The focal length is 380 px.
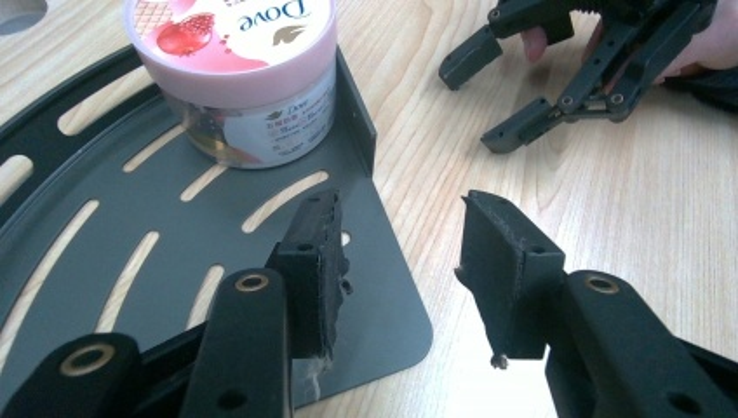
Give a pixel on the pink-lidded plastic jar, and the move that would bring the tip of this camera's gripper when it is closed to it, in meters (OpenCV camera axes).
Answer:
(244, 86), offset (-0.063, -0.060, 0.048)

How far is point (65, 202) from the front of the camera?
0.200 m

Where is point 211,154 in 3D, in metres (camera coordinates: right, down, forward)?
(-0.088, -0.031, 0.210)

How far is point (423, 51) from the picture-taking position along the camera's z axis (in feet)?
0.902

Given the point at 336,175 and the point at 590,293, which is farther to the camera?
the point at 336,175

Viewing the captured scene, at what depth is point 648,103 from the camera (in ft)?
0.861

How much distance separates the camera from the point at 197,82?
15.9 centimetres

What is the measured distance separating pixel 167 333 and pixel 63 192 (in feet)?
0.337

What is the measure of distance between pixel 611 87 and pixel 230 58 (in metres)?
0.191

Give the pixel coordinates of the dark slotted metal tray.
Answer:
(261, 262)

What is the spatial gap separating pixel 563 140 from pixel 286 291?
229 mm

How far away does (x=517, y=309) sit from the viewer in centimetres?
7.7

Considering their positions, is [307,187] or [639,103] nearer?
[307,187]

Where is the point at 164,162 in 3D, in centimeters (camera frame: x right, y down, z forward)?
(-11.8, -2.7, 21.6)

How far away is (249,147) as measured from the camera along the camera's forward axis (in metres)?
0.197

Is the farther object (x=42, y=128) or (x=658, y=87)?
(x=658, y=87)

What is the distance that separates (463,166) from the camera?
0.228m

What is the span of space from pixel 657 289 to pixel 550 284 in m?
0.169

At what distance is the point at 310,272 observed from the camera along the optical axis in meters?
0.076
